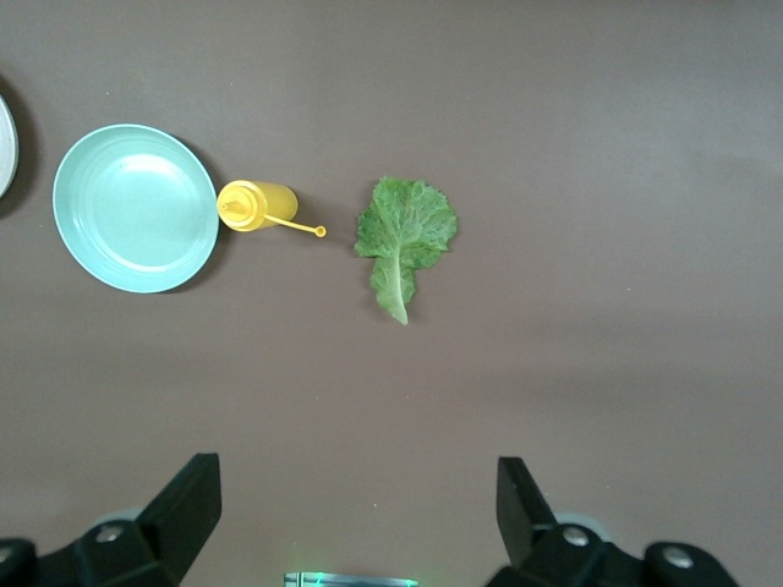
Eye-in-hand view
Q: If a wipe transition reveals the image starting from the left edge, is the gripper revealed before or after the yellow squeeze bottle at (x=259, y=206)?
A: after
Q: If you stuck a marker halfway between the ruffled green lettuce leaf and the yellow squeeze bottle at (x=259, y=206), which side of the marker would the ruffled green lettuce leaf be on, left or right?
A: right
